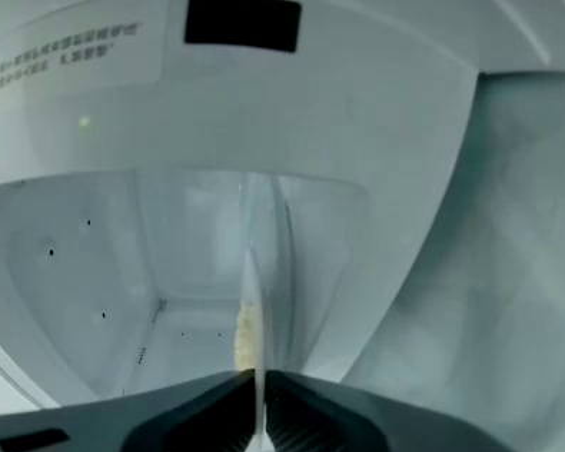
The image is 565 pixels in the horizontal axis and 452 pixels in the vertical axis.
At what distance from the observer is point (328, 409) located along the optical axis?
56 mm

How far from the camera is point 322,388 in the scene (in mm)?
72

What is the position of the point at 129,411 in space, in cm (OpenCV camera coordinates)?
(-4.6, 5.4, 4.1)

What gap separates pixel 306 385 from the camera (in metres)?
0.075

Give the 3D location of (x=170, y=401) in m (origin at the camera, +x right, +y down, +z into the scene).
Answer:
(-0.038, 0.059, 0.053)

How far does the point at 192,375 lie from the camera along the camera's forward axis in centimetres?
23.5

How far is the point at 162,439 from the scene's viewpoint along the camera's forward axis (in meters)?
0.032

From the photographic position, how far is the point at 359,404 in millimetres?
59

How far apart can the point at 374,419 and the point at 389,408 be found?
0.011m

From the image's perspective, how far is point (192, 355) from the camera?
0.851 ft

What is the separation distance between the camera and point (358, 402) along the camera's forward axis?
0.060 meters

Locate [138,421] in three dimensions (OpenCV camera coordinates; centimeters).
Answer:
(-4.0, 5.3, 3.7)

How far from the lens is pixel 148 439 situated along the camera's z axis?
31 mm
